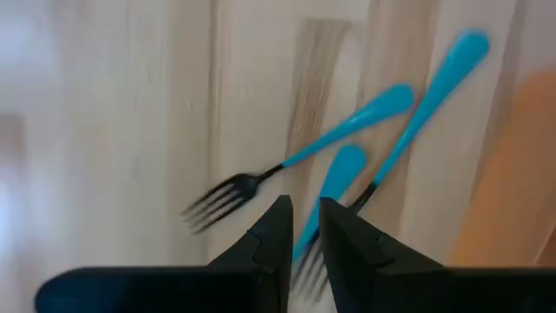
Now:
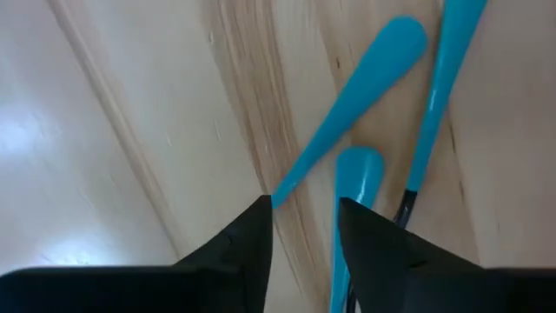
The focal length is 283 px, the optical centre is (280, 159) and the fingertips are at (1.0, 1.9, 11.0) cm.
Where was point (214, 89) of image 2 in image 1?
[285, 79]
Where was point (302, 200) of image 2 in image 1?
[308, 165]
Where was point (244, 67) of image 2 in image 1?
[309, 74]
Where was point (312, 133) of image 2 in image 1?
[330, 129]
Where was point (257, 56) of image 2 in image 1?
[319, 72]
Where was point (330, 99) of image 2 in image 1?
[350, 112]
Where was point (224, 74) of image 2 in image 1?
[295, 71]
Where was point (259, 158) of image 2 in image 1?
[292, 132]
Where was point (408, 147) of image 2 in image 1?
[382, 158]
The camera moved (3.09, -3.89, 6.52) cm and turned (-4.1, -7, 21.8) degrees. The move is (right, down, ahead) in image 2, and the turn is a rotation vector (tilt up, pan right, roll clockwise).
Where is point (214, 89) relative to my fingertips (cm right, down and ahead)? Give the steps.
Match in image 1: (285, 79)
Lens distortion: small
Corrected for the turn = (285, 79) rotated by (4.1, 7, -21.8) degrees = (285, 54)
Disparity in x = 285 - 214 = 71 px
Pixels from centre = 285 - 280 = 5 px
Depth = (focal length * move right - pixels from centre * move ahead) / disparity = (283 * 3.09 - 5 * 6.52) / 71 = (874.47 - 32.6) / 71 = 841.87 / 71 = 11.9 cm
Right of the camera = (x - centre x) * depth / focal length = (214 - 280) * 11.9 / 283 = -2.8 cm
Down from the camera = (y - centre y) * depth / focal length = (89 - 159) * 11.9 / 283 = -2.9 cm
From the fingertips = (right, down, depth) - fingertips = (-2.8, -2.9, 11.9) - (1.0, 1.9, 11.0) = (-3.8, -4.8, 0.9) cm
Between the fingers? no
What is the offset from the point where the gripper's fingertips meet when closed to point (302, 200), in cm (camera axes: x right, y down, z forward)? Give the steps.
Match in image 1: (308, 165)
Lens distortion: small
Corrected for the turn = (308, 165) rotated by (4.1, 7, -21.8) degrees = (339, 127)
Disparity in y = 127 - 200 = -73 px
Pixels from centre = 127 - 159 = -32 px
Depth = (focal length * move down - pixels from centre * move ahead) / disparity = (283 * (-3.89) - (-32) * 6.52) / (-73) = (-1100.87 - (-208.64)) / (-73) = -892.23 / (-73) = 12.2 cm
Right of the camera = (x - centre x) * depth / focal length = (302 - 280) * 12.2 / 283 = 0.9 cm
Down from the camera = (y - centre y) * depth / focal length = (200 - 159) * 12.2 / 283 = 1.8 cm
From the fingertips = (right, down, depth) - fingertips = (0.9, 1.8, 12.2) - (1.0, 1.9, 11.0) = (-0.1, -0.1, 1.2) cm
Between the fingers? maybe
